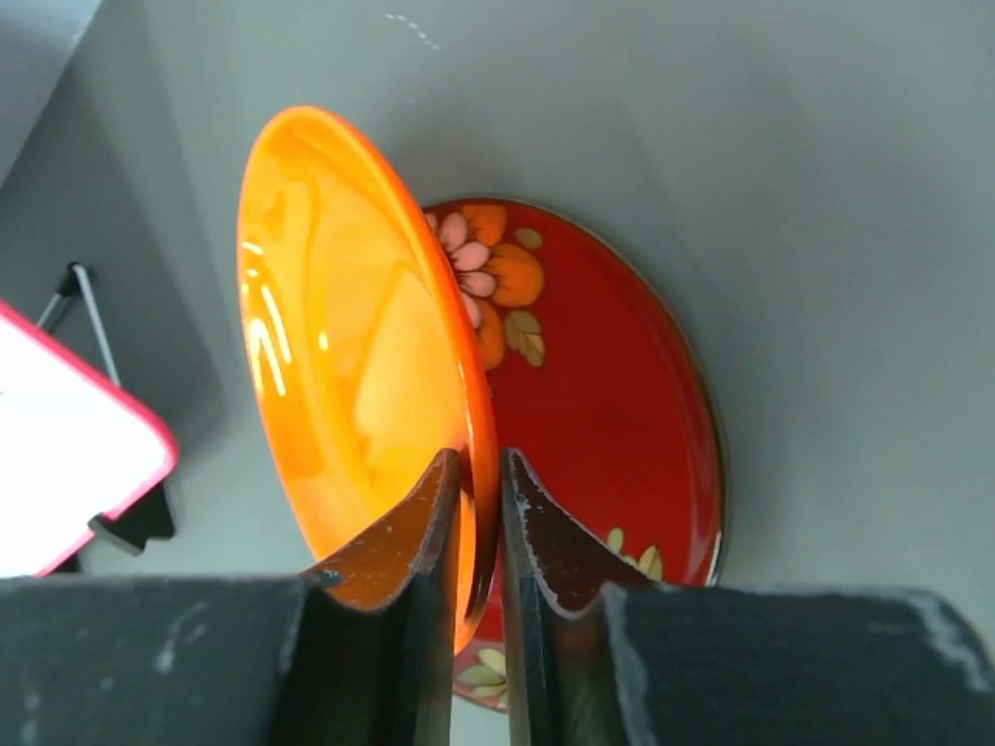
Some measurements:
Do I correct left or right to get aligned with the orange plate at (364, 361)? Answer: Left.
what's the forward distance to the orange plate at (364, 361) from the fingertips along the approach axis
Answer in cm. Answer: ~5.2 centimeters.
